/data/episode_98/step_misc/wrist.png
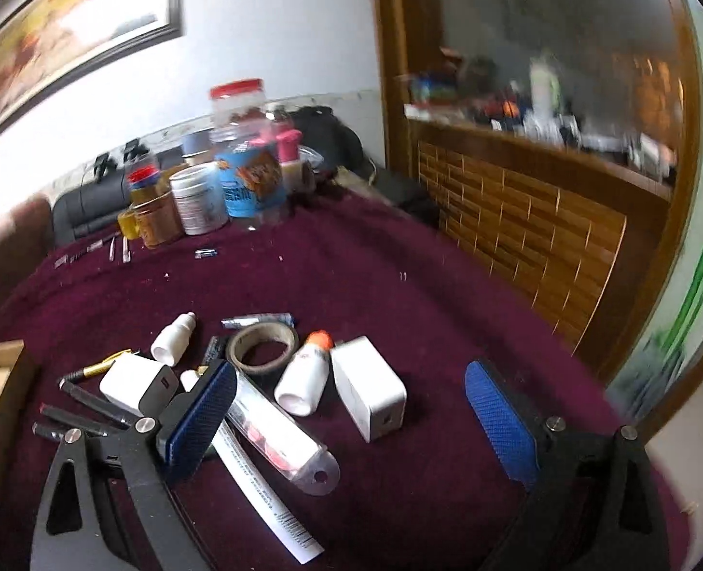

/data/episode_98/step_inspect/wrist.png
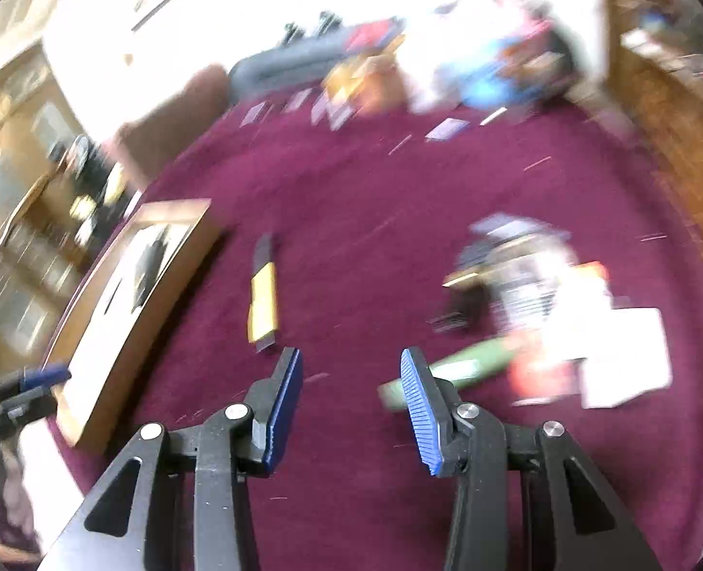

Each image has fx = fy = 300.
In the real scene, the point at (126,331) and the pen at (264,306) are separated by 0.194 m, point to point.
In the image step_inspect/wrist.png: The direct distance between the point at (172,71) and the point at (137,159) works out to 1.048 m.
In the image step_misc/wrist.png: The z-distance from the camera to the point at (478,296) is 0.237 m.
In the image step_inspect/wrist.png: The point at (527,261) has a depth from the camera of 0.181 m.
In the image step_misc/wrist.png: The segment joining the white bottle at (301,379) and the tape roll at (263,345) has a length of 0.074 m.
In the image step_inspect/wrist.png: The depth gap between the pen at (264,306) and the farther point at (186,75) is 0.913 m.
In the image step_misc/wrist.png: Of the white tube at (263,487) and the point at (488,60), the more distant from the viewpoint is the point at (488,60).
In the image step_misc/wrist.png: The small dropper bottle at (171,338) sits 0.210 m from the camera.
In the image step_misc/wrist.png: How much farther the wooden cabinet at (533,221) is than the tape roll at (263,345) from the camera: 0.469 m.
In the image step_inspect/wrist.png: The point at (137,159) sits 1.054 m from the camera.
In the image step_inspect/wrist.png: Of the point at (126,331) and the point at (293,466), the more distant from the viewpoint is the point at (126,331).
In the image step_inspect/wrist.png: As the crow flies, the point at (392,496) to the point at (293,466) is 0.064 m.
